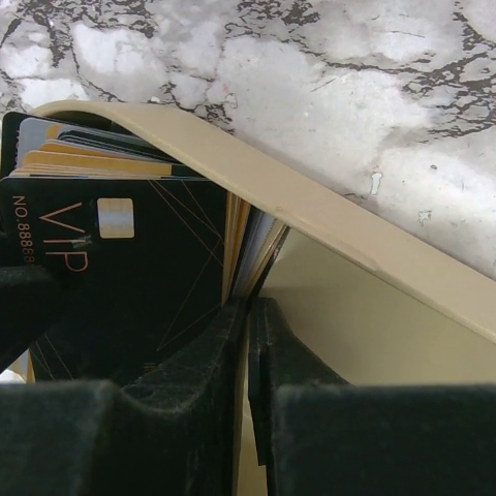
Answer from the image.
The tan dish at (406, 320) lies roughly 2.0 in from the fingertips.
